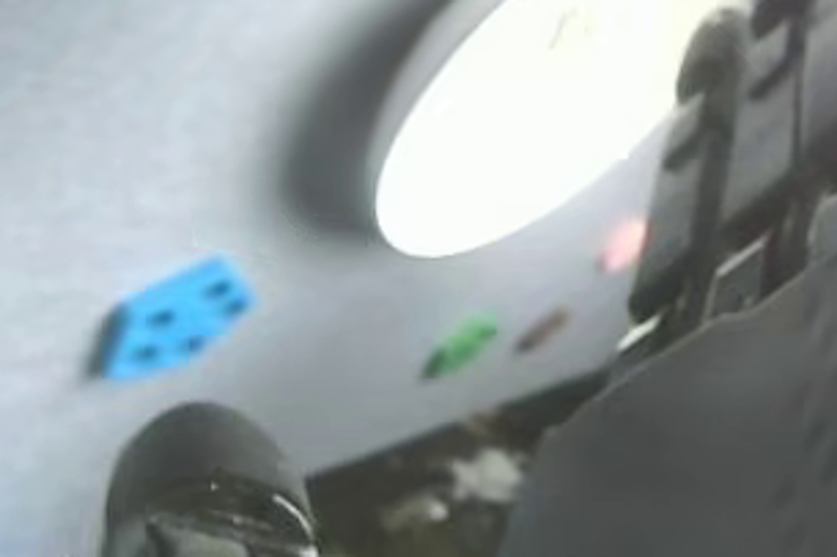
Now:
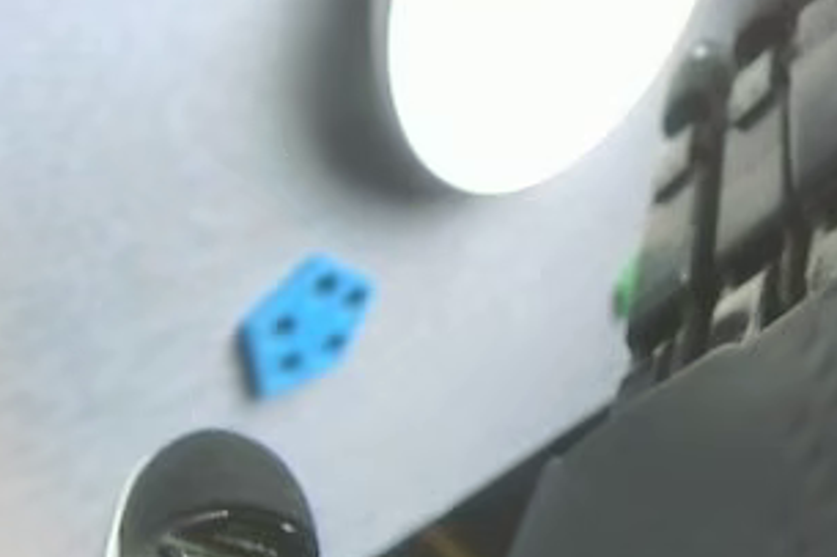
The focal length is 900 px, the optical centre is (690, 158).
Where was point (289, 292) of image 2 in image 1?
[181, 287]
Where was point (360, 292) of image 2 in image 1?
[240, 304]
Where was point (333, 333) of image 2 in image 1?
[196, 335]
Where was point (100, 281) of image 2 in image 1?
[28, 233]
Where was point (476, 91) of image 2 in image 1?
[440, 159]
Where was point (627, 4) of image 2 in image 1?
[592, 119]
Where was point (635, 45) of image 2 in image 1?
[582, 155]
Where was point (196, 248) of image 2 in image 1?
[126, 225]
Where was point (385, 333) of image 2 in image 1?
[238, 345]
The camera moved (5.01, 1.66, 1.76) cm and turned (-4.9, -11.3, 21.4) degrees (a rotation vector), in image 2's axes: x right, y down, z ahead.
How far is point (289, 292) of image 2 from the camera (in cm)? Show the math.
Match in image 1: (181, 287)
Lens distortion: small
With the camera's turn undone = (181, 287) rotated by (4.9, 11.3, -21.4) degrees = (455, 333)
Disparity in x = 455 - 289 = 166 px
Pixels from centre = 455 - 690 = -235 px
Depth = (focal length * move right - pixels from centre * move ahead) / disparity = (900 * 5.01 - (-235) * 1.76) / 166 = (4509 - (-413.6)) / 166 = 4922.6 / 166 = 29.7 cm
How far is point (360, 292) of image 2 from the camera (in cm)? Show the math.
Match in image 1: (240, 304)
Lens distortion: small
With the camera's turn undone = (240, 304) rotated by (4.9, 11.3, -21.4) degrees = (508, 330)
Disparity in x = 508 - 360 = 148 px
Pixels from centre = 508 - 690 = -182 px
Depth = (focal length * move right - pixels from centre * move ahead) / disparity = (900 * 5.01 - (-182) * 1.76) / 148 = (4509 - (-320.32)) / 148 = 4829.32 / 148 = 32.6 cm
